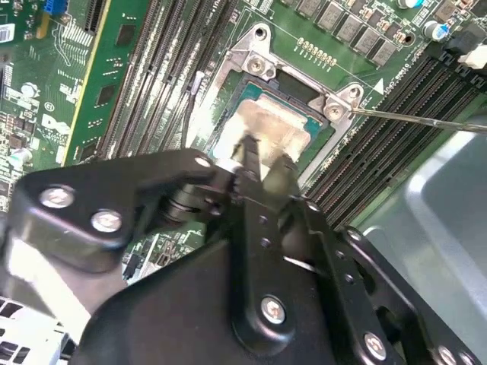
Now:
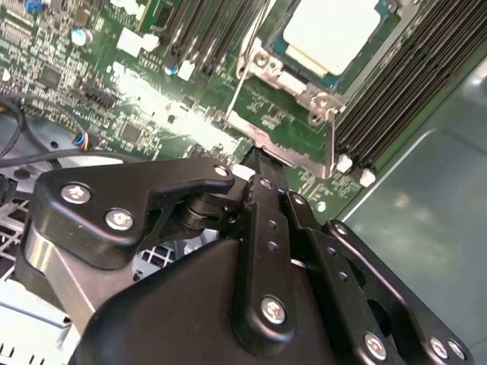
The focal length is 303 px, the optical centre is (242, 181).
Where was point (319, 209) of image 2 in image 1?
hidden
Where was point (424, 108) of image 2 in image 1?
[368, 203]
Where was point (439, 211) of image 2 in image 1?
hidden
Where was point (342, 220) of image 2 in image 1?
hidden
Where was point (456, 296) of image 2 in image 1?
out of view
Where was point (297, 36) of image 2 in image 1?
[228, 152]
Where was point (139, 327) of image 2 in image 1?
on the gripper
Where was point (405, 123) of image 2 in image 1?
[350, 216]
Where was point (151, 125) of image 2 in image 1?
hidden
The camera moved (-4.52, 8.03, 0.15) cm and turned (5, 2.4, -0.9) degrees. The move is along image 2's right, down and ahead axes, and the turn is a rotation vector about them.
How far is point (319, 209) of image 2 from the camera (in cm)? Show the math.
In image 1: hidden, so can't triangulate
Depth ≈ 23.2 cm
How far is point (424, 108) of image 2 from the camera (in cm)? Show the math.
In image 1: (368, 203)
Lens distortion: small
Corrected for the turn = (368, 203) rotated by (-5, -2.4, 0.9) degrees = (354, 231)
Disparity in y = 231 − 108 = 123 px
Pixels from centre = 231 − 181 = 50 px
Depth = (focal length × move down − pixels from centre × move ahead) ÷ disparity = (303 × 8.03 − 50 × 0.15) ÷ 123 = (2433.09 − 7.5) ÷ 123 = 2425.59 ÷ 123 = 19.7 cm
